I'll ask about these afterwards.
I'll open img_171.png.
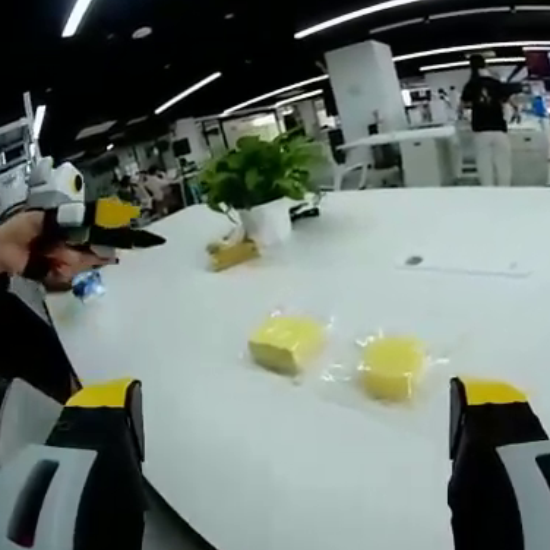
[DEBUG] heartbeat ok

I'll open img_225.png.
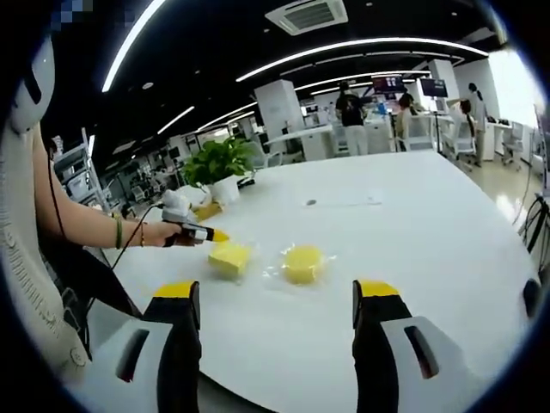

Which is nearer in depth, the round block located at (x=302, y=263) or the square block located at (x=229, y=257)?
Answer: the round block
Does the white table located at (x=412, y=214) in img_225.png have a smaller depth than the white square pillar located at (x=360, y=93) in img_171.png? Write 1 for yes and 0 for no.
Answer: 1
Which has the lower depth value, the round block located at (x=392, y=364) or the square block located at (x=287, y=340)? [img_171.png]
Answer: the round block
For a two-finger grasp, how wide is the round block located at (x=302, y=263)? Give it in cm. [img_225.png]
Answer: about 8.2 cm
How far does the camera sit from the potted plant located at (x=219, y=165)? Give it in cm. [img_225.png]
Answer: about 79.3 cm
